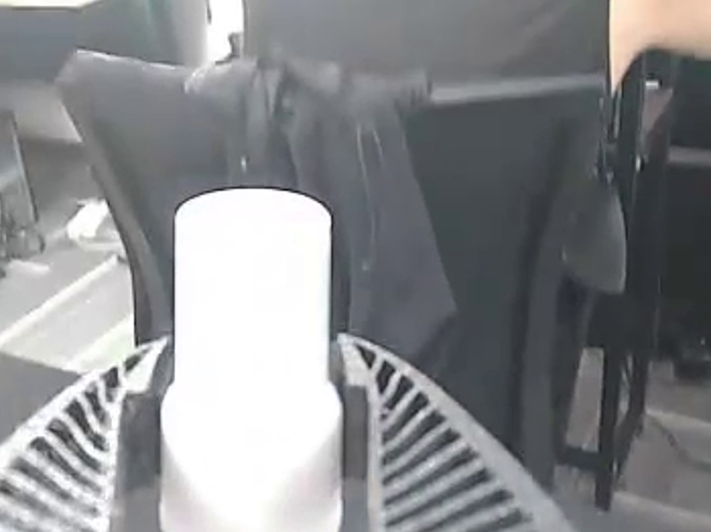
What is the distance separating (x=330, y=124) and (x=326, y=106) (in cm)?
1.3

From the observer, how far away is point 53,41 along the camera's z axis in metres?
2.174

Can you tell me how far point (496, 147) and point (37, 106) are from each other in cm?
191.2

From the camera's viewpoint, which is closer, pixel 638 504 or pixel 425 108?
pixel 425 108

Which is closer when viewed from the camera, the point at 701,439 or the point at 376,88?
the point at 376,88

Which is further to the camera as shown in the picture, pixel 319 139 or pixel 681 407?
pixel 681 407

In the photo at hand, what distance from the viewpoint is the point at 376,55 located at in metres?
0.751

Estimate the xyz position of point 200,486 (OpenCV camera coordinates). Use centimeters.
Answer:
(-2.1, 2.9, 12.3)

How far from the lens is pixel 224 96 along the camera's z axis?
2.069 feet

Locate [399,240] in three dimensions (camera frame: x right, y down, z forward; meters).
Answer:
(0.031, -0.018, 0.650)

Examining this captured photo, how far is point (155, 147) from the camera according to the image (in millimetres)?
678

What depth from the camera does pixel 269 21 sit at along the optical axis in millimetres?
797

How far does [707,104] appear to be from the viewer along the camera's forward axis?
61.50 inches

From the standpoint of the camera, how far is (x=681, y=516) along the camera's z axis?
4.478 ft

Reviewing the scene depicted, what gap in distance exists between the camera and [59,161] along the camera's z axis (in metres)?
2.527

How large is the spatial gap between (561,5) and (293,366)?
0.655 m

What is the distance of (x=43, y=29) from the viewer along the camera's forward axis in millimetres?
2163

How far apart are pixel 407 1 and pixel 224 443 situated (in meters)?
0.658

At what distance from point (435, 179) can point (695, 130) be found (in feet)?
3.497

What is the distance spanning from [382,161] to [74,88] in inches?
9.69

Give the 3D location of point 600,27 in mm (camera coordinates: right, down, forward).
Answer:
(193, -189, 732)
